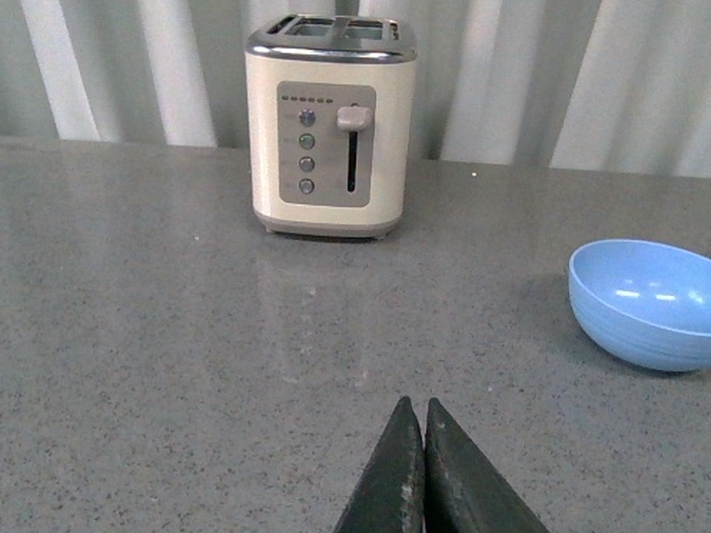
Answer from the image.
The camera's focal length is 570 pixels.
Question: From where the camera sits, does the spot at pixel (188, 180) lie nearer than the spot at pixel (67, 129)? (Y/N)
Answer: Y.

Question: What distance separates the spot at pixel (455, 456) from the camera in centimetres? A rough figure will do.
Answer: 8

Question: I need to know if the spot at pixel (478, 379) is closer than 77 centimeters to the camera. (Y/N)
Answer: Y.

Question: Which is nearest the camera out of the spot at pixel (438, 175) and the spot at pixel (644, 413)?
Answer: spot at pixel (644, 413)

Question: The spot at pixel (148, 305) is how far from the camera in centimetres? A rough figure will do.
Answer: 46

